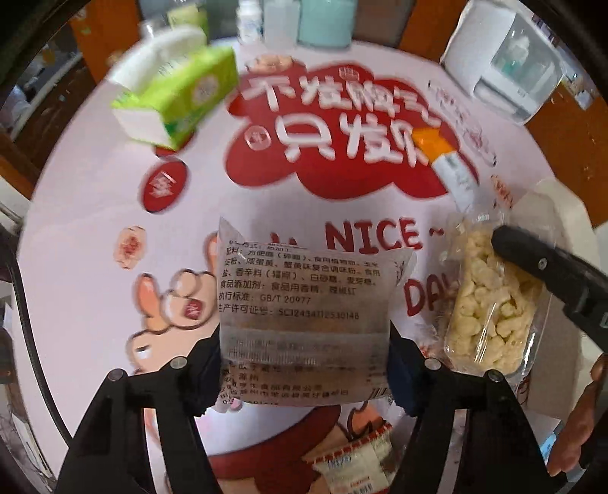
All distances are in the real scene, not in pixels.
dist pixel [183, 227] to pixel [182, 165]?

approx 7.2 centimeters

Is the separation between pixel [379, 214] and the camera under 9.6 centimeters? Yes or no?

No.

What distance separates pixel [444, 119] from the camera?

Maybe 27.5 centimeters.

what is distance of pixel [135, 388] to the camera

5.7 centimeters.

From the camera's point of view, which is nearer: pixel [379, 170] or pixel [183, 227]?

Pixel [183, 227] is in front.

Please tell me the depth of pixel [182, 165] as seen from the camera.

It's about 20.1 centimeters away.

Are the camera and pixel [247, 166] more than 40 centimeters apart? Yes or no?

No.

